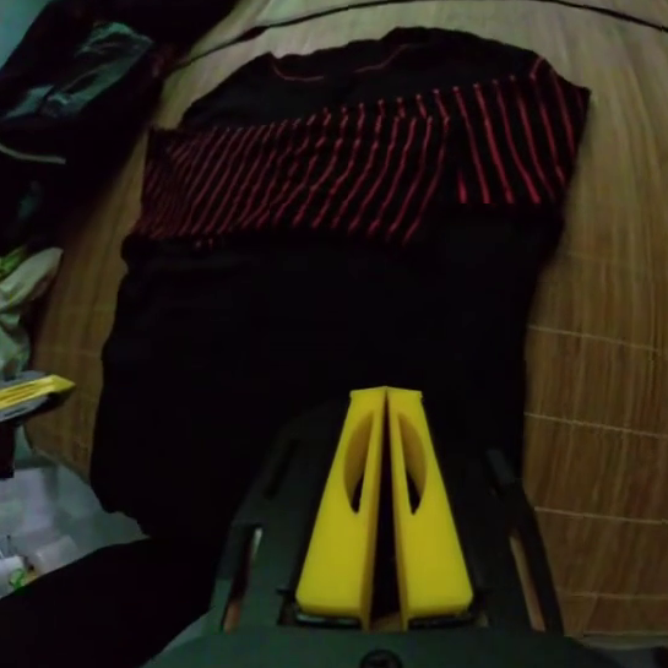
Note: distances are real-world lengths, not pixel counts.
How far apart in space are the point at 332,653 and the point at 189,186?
45.7 centimetres

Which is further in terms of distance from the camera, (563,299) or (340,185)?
(340,185)

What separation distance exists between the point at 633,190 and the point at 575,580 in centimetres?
32.7

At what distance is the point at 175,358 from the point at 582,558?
0.419m

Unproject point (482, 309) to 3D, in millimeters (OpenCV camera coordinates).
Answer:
(107, -21, 236)

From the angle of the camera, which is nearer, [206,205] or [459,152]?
[459,152]

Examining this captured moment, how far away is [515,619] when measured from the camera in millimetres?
42

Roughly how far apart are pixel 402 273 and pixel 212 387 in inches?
8.07

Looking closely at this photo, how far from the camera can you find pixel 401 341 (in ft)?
0.845

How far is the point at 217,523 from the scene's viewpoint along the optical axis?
29.0cm

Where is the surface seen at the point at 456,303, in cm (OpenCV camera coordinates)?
(9.1, -2.5, 24.6)

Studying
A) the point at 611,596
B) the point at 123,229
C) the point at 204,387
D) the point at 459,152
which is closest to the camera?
the point at 611,596

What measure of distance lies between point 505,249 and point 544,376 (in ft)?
0.330

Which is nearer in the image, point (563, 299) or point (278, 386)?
point (563, 299)

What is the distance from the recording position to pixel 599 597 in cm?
14.8

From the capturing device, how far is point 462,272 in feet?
0.817

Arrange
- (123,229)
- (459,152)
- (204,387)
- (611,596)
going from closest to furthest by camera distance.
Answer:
(611,596) < (459,152) < (204,387) < (123,229)

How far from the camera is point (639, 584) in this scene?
0.452 ft

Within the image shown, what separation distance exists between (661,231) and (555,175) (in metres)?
0.102

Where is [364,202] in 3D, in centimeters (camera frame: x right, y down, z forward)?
(2.4, -11.6, 29.3)

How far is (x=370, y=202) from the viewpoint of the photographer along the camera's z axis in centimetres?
29.1

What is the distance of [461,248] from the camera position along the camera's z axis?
253mm

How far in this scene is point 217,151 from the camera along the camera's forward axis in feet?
1.278
